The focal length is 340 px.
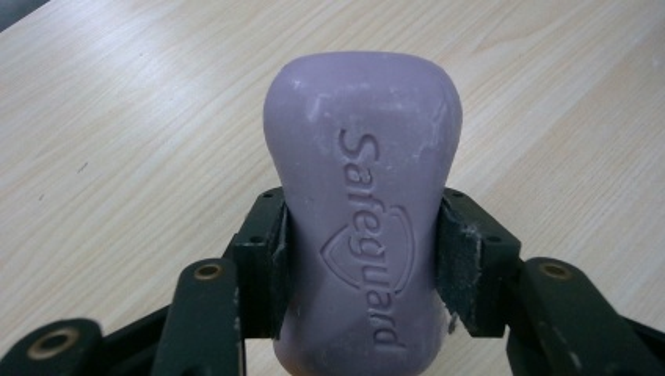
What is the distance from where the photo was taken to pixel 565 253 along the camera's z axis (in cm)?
17.3

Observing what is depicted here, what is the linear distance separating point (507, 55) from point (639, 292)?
0.518 ft

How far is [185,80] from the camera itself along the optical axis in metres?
0.266

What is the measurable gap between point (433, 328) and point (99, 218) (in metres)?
0.234

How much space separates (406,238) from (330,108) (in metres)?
0.032

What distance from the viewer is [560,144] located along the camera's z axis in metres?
0.198

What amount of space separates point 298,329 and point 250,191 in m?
0.148

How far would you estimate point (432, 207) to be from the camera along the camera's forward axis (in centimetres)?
7.5

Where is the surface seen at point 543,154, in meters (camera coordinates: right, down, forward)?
(0.123, -0.020, 0.197)

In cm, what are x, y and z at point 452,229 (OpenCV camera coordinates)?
(2.7, 0.9, 7.7)

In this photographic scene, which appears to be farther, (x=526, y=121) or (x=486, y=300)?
(x=526, y=121)

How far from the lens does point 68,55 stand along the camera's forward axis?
0.303 m

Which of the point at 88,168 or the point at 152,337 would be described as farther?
the point at 88,168

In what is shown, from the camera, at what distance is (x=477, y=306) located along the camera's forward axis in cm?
6.9

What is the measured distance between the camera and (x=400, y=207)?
7.0cm

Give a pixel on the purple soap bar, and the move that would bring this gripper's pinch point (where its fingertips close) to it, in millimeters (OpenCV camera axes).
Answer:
(361, 204), offset (-4, -4, -44)

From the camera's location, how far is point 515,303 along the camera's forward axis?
0.066 m

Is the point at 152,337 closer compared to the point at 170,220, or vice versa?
the point at 152,337
